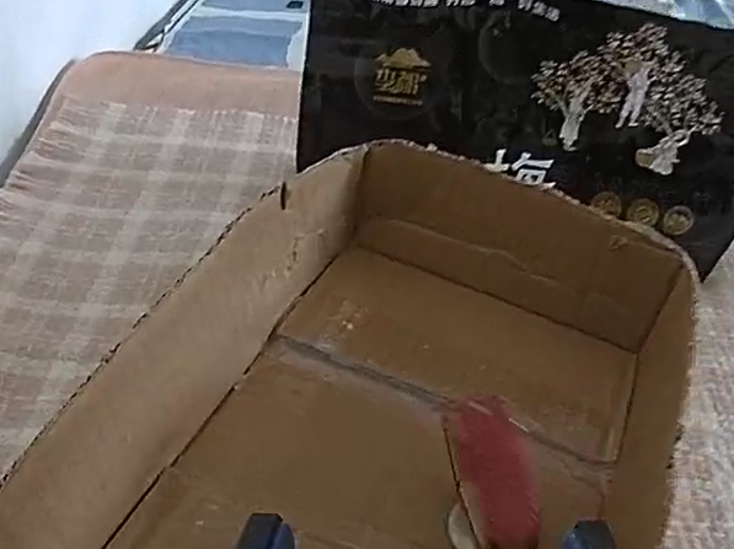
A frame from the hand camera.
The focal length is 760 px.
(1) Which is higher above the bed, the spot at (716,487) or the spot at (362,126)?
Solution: The spot at (362,126).
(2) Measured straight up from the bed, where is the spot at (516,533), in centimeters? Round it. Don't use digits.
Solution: Two centimetres.
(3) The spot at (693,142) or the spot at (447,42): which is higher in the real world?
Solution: The spot at (447,42).
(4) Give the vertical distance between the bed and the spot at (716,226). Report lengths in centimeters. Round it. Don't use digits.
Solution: Four centimetres.
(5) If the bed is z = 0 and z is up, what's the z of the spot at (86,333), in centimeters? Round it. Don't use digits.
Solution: Zero centimetres.
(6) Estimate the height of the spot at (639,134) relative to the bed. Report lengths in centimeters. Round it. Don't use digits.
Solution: Eight centimetres.
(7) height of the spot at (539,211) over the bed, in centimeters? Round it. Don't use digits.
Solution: Five centimetres.
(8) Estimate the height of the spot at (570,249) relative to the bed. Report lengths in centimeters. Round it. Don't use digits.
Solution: Four centimetres.
